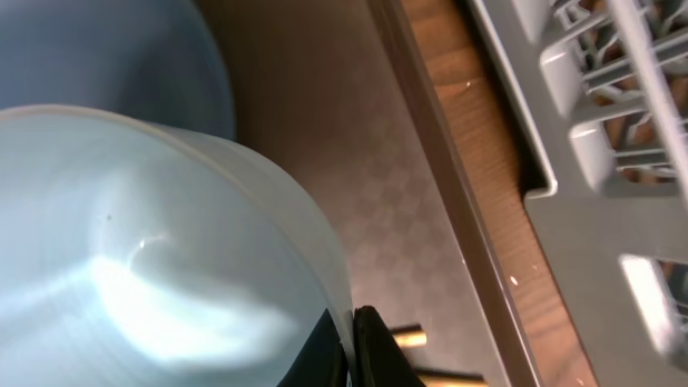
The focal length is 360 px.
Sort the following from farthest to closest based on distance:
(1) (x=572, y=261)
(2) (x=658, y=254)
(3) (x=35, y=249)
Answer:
(1) (x=572, y=261) → (2) (x=658, y=254) → (3) (x=35, y=249)

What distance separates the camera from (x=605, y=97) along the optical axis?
0.235m

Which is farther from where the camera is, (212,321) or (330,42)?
(330,42)

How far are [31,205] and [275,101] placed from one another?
0.131 metres

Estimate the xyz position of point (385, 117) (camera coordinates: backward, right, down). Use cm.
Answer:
(-22.5, 2.6, -4.7)

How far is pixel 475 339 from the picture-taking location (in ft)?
0.762

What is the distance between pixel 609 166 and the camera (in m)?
0.178

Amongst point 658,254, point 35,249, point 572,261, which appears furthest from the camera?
point 572,261

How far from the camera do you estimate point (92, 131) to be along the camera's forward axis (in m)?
0.109

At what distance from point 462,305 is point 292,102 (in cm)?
16.6

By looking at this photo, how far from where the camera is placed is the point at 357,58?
0.729 feet

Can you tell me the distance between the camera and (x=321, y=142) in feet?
0.721

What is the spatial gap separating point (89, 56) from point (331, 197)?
158 mm

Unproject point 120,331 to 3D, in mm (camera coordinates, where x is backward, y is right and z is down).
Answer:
(-138, -86, 53)

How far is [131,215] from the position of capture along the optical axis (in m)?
0.133

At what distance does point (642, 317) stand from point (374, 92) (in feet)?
0.627

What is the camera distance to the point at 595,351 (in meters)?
0.234

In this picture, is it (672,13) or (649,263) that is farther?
(672,13)

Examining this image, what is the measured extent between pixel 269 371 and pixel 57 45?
20.9 cm

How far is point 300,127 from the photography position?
21.8 cm

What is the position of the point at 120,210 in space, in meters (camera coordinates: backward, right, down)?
(-0.131, -0.081, 0.006)

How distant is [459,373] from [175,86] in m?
0.249

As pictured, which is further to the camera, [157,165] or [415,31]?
[415,31]
